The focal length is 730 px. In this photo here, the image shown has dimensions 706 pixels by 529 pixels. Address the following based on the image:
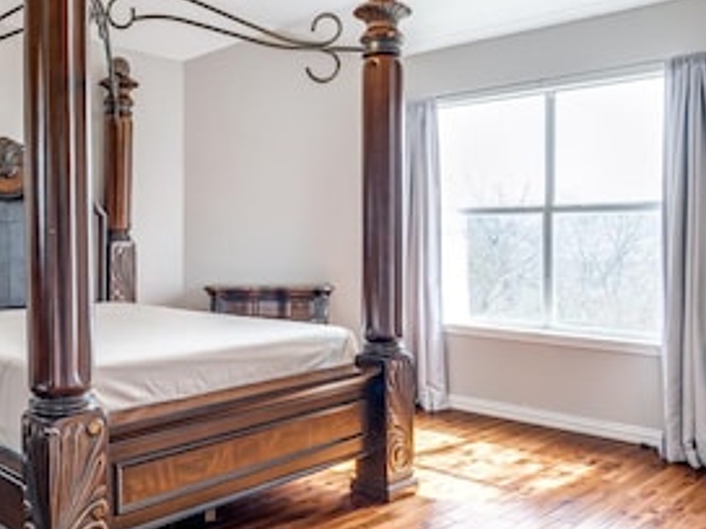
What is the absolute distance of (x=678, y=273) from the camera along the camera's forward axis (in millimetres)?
4025

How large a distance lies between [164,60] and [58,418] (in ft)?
13.5

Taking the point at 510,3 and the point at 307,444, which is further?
the point at 510,3

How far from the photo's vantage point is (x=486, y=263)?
4.97 meters

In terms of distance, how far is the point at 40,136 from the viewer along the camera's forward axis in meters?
2.17

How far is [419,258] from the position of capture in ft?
16.2

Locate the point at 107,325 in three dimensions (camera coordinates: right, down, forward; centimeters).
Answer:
(-122, 30, 354)

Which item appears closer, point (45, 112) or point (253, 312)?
point (45, 112)

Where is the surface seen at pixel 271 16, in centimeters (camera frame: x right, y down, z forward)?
(-60, -177, 516)

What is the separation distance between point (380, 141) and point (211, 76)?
2.79 metres

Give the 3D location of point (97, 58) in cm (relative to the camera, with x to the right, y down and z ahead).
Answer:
(-184, -148, 510)

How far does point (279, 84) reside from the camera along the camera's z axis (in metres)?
5.47

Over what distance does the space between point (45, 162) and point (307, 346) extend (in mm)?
1397

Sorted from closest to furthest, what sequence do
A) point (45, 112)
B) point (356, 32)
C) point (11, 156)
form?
point (45, 112), point (11, 156), point (356, 32)

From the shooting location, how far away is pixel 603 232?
4.49 m

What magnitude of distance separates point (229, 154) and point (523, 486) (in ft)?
11.0

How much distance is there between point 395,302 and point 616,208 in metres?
1.77

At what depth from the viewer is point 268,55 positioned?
18.0 feet

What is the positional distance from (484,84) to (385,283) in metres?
2.01

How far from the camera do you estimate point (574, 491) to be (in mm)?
3506

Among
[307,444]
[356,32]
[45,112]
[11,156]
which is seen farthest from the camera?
[356,32]

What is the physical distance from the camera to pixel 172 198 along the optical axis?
226 inches

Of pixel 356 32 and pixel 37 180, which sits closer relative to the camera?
pixel 37 180
